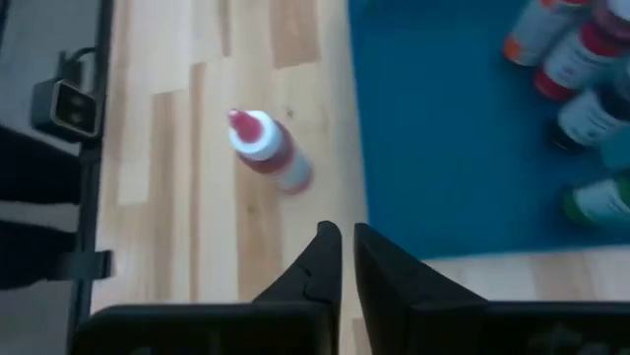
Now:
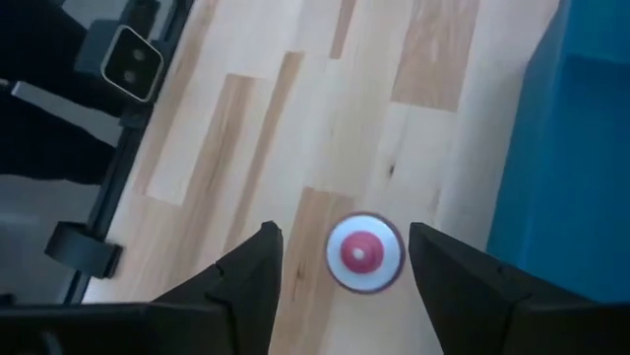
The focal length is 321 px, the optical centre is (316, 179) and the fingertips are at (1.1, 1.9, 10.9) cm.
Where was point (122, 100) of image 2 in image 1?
[75, 138]
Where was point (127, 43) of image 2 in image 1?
[66, 94]
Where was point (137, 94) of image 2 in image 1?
[85, 130]
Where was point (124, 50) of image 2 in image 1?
[65, 99]
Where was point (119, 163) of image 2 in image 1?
[88, 192]
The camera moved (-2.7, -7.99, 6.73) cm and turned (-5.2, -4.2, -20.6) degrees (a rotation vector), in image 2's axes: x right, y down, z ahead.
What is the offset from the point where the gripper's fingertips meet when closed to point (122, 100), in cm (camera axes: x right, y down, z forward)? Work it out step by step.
Same point in image 1: (75, 138)
Lens distortion: small
Corrected for the turn = (75, 138) rotated by (5.2, 4.2, 20.6) degrees = (137, 34)
Parallax in y = 34 - 100 = -66 px
Pixels from centre = 34 - 179 = -145 px
Depth = (focal length * move down - pixels from centre * move ahead) / parallax = (321 * (-7.99) - (-145) * 6.73) / (-66) = (-2564.79 - (-975.85)) / (-66) = -1588.94 / (-66) = 24.1 cm
Right of the camera ≈ -14.7 cm
Down from the camera ≈ -6.1 cm
From the fingertips = (right, down, depth) - fingertips = (-14.7, -6.1, 24.1) - (1.1, 1.9, 10.9) = (-15.8, -8.0, 13.2) cm
Would the fingertips close on that exact spot? no
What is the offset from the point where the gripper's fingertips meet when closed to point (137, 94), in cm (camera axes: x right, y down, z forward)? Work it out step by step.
Same point in image 1: (85, 130)
Lens distortion: small
Corrected for the turn = (85, 130) rotated by (5.2, 4.2, 20.6) degrees = (149, 30)
Parallax in y = 30 - 94 = -64 px
Pixels from centre = 30 - 179 = -149 px
Depth = (focal length * move down - pixels from centre * move ahead) / parallax = (321 * (-7.99) - (-149) * 6.73) / (-64) = (-2564.79 - (-1002.77)) / (-64) = -1562.02 / (-64) = 24.4 cm
Right of the camera ≈ -13.8 cm
Down from the camera ≈ -6.6 cm
From the fingertips = (right, down, depth) - fingertips = (-13.8, -6.6, 24.4) - (1.1, 1.9, 10.9) = (-14.9, -8.5, 13.5) cm
Would the fingertips close on that exact spot? no
